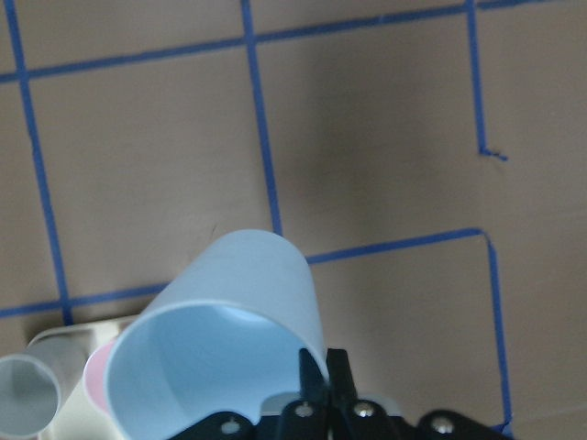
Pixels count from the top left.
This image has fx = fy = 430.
Query: How far would I have to move to get from the spot at pixel 282,335 to the spot at pixel 232,28 in a straight line (centimeters)?
Result: 42.3
Query: how far away is the spot at pixel 238,300 from the spot at pixel 180,376
Use centimeters.
Result: 6.7
Query: For the spot at pixel 282,335 and the spot at pixel 306,20, which is farther from the camera?
Result: spot at pixel 306,20
Query: Between the spot at pixel 238,300 and the spot at pixel 69,130, which is further from where the shot was taken?
Result: spot at pixel 69,130
